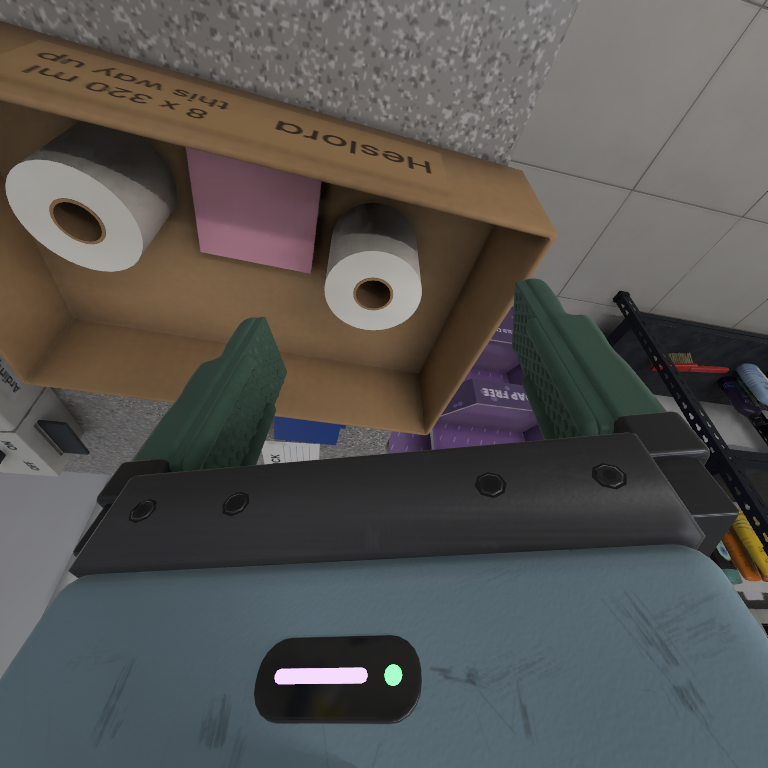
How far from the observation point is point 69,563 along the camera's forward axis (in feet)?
2.940

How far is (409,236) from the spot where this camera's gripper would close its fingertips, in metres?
0.117

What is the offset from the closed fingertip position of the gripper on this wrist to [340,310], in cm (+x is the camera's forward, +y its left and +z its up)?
(9.3, 3.1, 2.6)

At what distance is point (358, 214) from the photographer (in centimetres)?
24.1

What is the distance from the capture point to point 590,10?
0.838 m

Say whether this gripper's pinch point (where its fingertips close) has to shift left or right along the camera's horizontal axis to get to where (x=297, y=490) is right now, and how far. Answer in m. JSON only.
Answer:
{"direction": "left", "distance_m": 0.018}

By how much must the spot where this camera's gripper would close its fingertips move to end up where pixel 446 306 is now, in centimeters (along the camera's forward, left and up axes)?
(16.3, -4.9, 4.3)

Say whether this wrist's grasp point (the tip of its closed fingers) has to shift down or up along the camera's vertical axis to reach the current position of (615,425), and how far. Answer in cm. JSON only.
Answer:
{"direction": "down", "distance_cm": 3.0}

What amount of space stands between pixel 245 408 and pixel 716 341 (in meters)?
1.828

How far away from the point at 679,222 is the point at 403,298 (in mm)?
1435

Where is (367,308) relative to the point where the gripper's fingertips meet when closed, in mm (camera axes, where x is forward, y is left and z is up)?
(92, 13, 27)

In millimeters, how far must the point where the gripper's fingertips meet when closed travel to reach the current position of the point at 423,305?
170

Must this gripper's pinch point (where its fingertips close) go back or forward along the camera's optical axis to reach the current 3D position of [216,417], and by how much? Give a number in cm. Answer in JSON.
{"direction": "back", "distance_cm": 4.7}

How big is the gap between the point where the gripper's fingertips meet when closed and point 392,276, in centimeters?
8.5

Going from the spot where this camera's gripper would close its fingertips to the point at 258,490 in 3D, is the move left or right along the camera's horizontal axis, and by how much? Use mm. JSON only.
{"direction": "left", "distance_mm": 25}

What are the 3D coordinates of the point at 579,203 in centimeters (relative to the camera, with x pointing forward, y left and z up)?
(117.1, -60.2, 55.6)

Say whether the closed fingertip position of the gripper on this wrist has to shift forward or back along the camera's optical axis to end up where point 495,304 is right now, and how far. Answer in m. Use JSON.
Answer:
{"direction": "forward", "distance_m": 0.088}

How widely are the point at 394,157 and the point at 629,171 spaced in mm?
1248

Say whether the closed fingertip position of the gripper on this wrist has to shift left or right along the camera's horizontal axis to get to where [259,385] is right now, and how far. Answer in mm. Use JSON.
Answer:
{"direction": "left", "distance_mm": 47}

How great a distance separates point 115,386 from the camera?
11.51 inches
